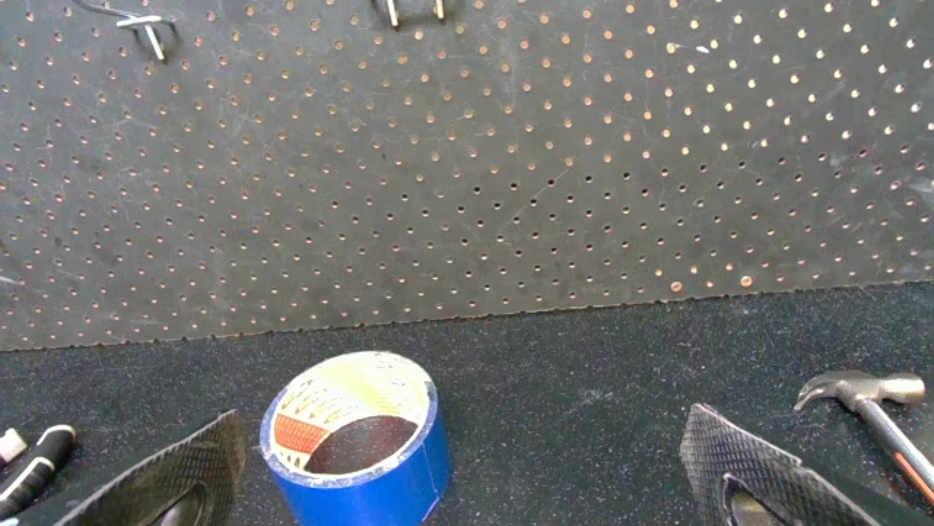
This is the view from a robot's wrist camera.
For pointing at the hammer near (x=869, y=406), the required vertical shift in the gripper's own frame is down.
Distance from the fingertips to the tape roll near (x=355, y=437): 21.3 cm.
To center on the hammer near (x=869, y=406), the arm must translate right.
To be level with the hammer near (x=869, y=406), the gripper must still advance 11.7 cm.
